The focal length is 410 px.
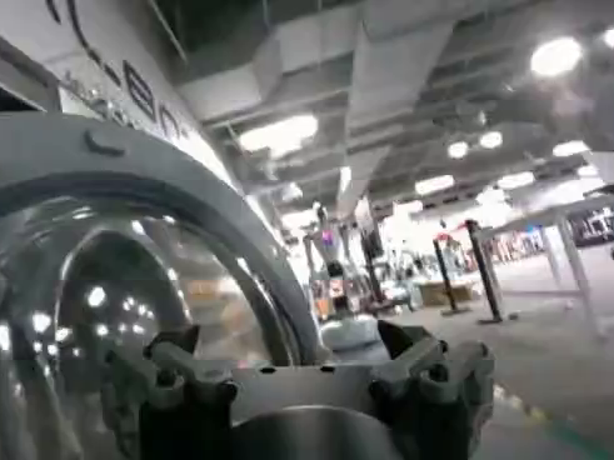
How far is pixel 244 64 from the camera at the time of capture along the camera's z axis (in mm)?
4790

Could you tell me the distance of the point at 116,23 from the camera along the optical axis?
3349mm

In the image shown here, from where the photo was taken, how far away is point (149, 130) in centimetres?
354.4

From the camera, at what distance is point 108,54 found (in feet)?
9.89

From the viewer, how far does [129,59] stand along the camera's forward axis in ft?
11.34

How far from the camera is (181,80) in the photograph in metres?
4.86

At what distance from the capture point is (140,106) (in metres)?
3.47
